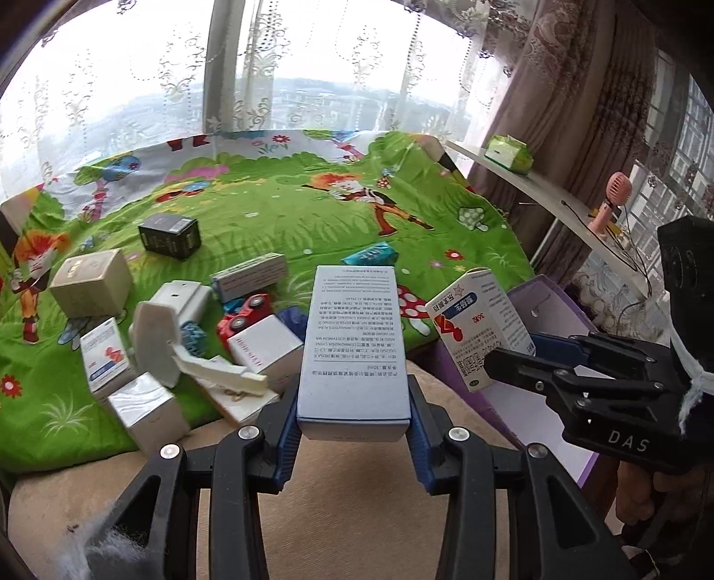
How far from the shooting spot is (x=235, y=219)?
1.181 feet

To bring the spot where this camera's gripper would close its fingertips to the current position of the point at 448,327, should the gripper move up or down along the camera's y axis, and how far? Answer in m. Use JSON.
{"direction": "up", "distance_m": 0.023}

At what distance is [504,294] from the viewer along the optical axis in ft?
0.521

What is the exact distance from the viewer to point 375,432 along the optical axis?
9.6 cm

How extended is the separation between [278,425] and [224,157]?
62.5 centimetres

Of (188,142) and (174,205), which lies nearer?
(174,205)

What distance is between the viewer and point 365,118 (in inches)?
25.97

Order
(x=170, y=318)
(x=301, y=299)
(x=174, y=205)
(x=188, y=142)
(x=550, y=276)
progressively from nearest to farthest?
(x=170, y=318)
(x=301, y=299)
(x=174, y=205)
(x=188, y=142)
(x=550, y=276)

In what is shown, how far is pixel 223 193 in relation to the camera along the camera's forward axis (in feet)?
1.363

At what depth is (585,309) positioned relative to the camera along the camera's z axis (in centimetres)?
128.4

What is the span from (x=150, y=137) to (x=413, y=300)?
679 millimetres

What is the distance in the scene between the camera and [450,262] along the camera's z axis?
373mm

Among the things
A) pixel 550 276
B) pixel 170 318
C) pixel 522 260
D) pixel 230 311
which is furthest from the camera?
pixel 550 276

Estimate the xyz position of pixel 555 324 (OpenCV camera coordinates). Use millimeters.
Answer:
(375, 29, 406)

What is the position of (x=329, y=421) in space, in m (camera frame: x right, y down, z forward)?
(-0.008, 0.040, 0.091)

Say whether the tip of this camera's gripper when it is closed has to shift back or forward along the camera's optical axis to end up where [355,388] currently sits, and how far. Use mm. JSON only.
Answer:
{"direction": "back", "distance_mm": 32}

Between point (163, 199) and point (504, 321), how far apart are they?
0.540 meters

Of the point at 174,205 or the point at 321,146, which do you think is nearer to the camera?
the point at 174,205

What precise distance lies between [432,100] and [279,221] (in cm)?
69.7

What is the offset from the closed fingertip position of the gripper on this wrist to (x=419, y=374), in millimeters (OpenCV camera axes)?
(54, 19, 83)

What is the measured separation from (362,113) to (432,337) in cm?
69.5

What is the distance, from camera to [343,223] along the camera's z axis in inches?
15.44

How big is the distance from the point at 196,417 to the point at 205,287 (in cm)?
13.0

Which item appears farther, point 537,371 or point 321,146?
point 321,146

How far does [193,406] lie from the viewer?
0.573 feet

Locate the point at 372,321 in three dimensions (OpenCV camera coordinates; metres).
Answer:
(0.009, 0.006, 0.118)

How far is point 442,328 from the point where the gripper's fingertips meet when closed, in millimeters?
70
